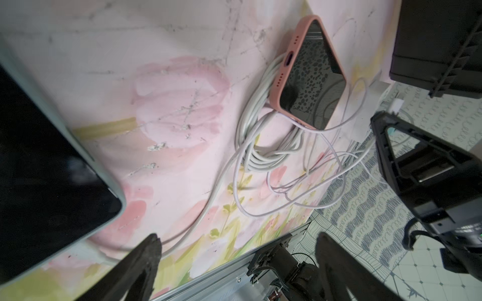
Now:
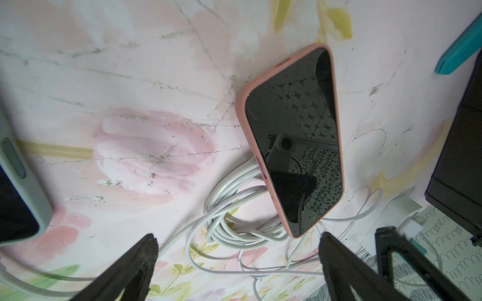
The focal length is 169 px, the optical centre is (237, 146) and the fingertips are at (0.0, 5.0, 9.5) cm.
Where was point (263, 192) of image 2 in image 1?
[273, 115]
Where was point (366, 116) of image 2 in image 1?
[338, 9]
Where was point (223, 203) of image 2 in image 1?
[251, 132]
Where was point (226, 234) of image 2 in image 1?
[258, 160]
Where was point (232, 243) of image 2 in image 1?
[263, 167]
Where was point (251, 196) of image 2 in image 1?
[265, 121]
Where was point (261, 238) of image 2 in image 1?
[284, 154]
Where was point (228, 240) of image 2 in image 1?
[260, 166]
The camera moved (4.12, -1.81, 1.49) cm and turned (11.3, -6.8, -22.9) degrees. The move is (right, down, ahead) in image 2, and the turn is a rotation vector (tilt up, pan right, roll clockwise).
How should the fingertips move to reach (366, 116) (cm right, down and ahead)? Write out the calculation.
Same point in image 1: (338, 9)
Lens distortion: small
Without the rotation = (338, 9) rotated by (-11.3, 6.8, 22.9) degrees = (394, 97)
Disparity in x = 394 - 366 = 28 px
Pixels from centre = 394 - 237 = 157 px
Depth = (focal length × move right - pixels from centre × move ahead) / disparity = (169 × 4.12 - 157 × 1.49) / 28 = (696.28 - 233.93) / 28 = 462.35 / 28 = 16.5 cm
Right of the camera = (x - centre x) × depth / focal length = (366 - 237) × 16.5 / 169 = 12.6 cm
Down from the camera = (y - centre y) × depth / focal length = (116 - 146) × 16.5 / 169 = -2.9 cm
Offset = (right, down, depth) - fingertips = (12.6, -2.9, 16.5) - (0.0, 5.0, 9.5) = (12.6, -7.9, 7.0) cm
Would the fingertips close on that exact spot? no
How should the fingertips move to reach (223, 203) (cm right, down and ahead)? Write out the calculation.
Same point in image 1: (251, 132)
Lens distortion: small
Without the rotation = (251, 132) rotated by (-11.3, 6.8, 22.9) degrees = (269, 175)
Disparity in x = 269 - 223 = 46 px
Pixels from centre = 269 - 237 = 32 px
Depth = (focal length × move right - pixels from centre × move ahead) / disparity = (169 × 4.12 - 32 × 1.49) / 46 = (696.28 - 47.68) / 46 = 648.6 / 46 = 14.1 cm
Right of the camera ≈ -1.2 cm
Down from the camera ≈ 4.4 cm
Offset = (right, down, depth) - fingertips = (-1.2, 4.4, 14.1) - (0.0, 5.0, 9.5) = (-1.2, -0.6, 4.6) cm
Would the fingertips close on that exact spot? no
